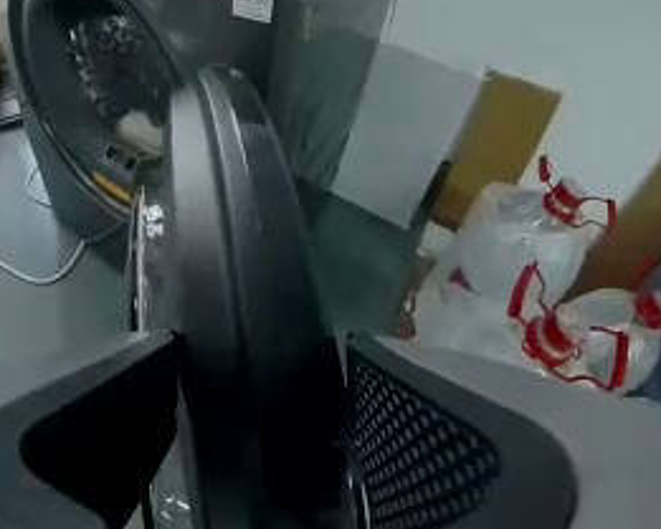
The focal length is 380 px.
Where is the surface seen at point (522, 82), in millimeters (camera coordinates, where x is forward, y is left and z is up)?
(854, -498, 422)

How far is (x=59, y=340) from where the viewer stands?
70.9cm

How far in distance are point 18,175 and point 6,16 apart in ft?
1.980

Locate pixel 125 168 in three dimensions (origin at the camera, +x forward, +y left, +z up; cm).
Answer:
(59.4, 35.8, 15.6)

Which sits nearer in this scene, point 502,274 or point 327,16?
point 327,16

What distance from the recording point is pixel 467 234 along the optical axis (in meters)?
0.851

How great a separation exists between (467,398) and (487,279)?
30.62 inches

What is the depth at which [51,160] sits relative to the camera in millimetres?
650

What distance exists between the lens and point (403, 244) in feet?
3.554

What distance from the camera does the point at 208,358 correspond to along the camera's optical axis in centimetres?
10.4

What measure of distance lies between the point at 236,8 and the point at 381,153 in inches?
27.35

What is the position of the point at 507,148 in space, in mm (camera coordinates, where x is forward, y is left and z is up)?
(972, -483, 288)

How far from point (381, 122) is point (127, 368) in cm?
88.7

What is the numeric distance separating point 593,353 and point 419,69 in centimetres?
61.3

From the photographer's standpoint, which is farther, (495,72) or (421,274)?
(421,274)

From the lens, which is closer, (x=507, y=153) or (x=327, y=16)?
(x=327, y=16)

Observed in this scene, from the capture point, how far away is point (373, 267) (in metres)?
1.022

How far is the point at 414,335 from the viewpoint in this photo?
0.959 metres

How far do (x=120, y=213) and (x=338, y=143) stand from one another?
18.60 inches

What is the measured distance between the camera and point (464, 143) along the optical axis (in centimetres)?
98.5

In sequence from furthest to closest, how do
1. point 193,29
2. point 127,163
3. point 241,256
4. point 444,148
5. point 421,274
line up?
1. point 421,274
2. point 444,148
3. point 127,163
4. point 193,29
5. point 241,256

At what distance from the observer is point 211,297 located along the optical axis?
4.06 inches

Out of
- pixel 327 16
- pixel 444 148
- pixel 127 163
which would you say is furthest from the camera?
pixel 444 148
